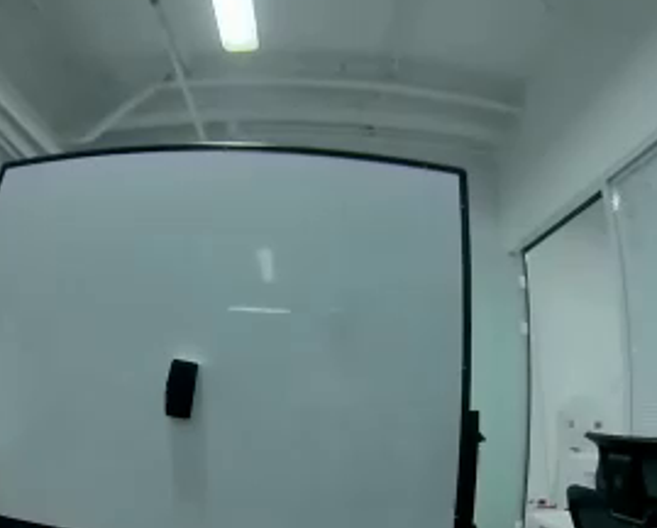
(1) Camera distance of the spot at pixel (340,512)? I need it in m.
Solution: The spot at pixel (340,512) sits about 0.574 m away.
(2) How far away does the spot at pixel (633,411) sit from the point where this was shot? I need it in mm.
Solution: The depth is 1349 mm.
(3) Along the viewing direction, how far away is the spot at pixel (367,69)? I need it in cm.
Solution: It's about 279.2 cm away.
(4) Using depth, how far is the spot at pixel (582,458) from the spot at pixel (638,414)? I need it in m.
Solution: About 0.473 m apart.
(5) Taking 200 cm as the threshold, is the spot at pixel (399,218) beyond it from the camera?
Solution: no
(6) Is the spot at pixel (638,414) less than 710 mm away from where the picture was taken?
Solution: no
